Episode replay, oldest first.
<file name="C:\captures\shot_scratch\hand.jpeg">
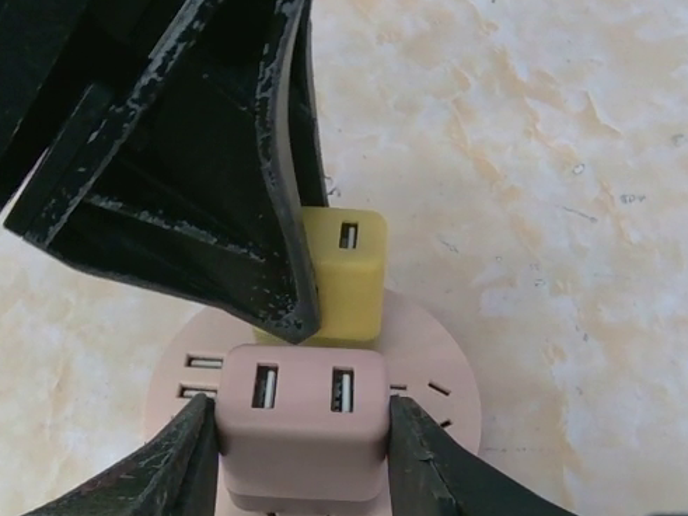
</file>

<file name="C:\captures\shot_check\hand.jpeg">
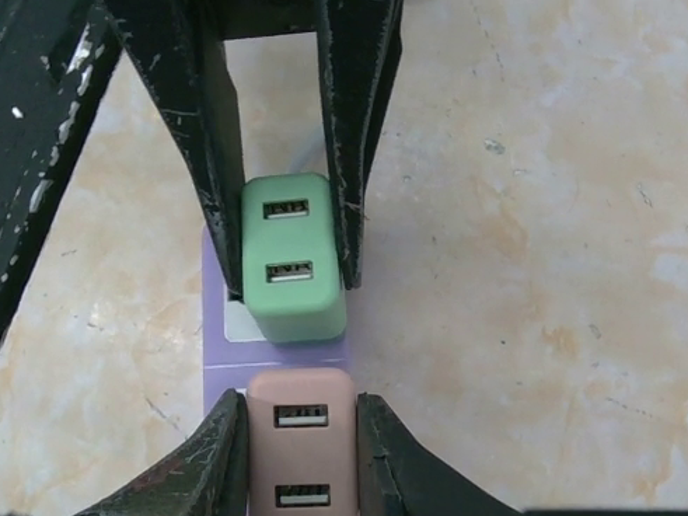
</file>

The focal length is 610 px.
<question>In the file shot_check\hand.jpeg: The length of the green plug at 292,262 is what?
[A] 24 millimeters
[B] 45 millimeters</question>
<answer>B</answer>
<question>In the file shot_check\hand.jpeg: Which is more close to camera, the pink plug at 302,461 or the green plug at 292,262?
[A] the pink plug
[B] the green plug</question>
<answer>A</answer>
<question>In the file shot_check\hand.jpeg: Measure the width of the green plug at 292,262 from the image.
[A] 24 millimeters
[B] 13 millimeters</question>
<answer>A</answer>
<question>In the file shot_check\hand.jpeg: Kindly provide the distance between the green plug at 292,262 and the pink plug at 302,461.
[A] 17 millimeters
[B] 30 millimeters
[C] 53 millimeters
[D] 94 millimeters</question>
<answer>C</answer>
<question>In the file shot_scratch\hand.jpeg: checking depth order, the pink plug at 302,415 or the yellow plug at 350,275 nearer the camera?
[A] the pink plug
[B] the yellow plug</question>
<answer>A</answer>
